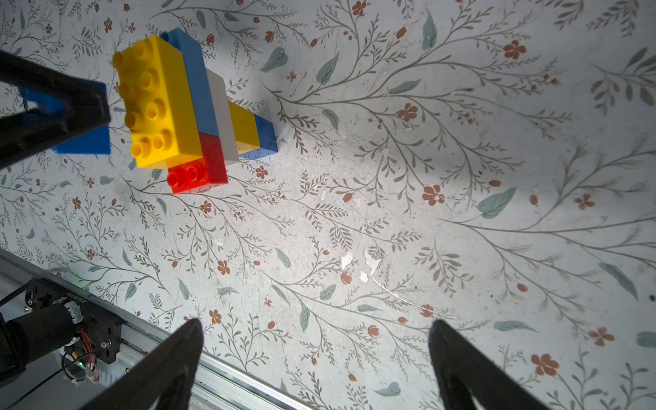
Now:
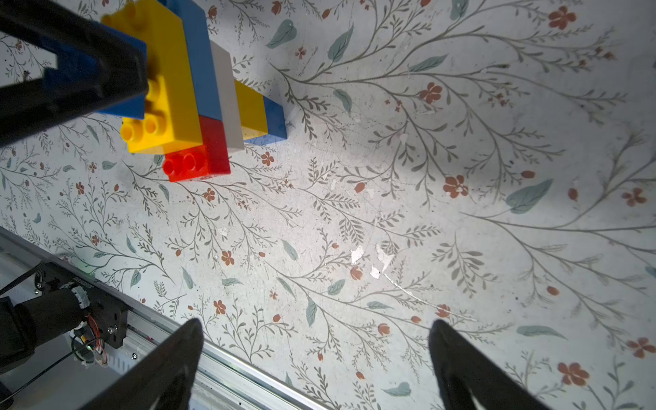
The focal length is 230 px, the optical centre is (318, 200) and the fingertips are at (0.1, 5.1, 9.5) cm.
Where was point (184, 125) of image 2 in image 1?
[187, 141]
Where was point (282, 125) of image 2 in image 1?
[272, 139]
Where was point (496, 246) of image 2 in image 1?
[471, 248]
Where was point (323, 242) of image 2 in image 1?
[315, 249]
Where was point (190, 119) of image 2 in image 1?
[191, 136]
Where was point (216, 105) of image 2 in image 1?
[213, 123]
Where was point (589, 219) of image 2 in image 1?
[549, 222]
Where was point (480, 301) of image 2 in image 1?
[460, 300]
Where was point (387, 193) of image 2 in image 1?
[372, 202]
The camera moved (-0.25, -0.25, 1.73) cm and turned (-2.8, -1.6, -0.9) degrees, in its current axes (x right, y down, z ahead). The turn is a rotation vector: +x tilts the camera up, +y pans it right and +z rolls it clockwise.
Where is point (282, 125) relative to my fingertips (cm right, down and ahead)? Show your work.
Match in image 1: (272, 139)
Lens distortion: small
Without the rotation = (272, 139) rotated by (2.8, 1.6, 0.9) degrees = (279, 126)
Shift in x = 279 − 282 = -3 px, too small to triangulate
Depth ≈ 23.0 cm
Right of the camera ≈ -3.6 cm
Down from the camera ≈ -7.0 cm
Offset = (right, down, depth) − fingertips = (-3.6, -7.0, 23.0) − (0.1, 5.1, 9.5) = (-3.7, -12.1, 13.5) cm
Between the fingers? no
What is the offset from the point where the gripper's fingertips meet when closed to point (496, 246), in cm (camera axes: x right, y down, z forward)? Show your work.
Match in image 1: (471, 248)
Lens distortion: small
Without the rotation = (471, 248) rotated by (2.8, 1.6, 0.9) degrees = (478, 240)
Shift in x = 478 − 496 = -18 px
Pixels from centre = 478 − 318 = 160 px
Depth = (focal length × move right − pixels from centre × move ahead) / shift = (230 × (-0.25) − 160 × 1.73) / (-18) = (-57.5 − 276.8) / (-18) = -334.3 / (-18) = 18.6 cm
Right of the camera ≈ 14.5 cm
Down from the camera ≈ 3.4 cm
Offset = (right, down, depth) − fingertips = (14.5, 3.4, 18.6) − (0.1, 5.1, 9.5) = (14.4, -1.7, 9.1) cm
Between the fingers? no
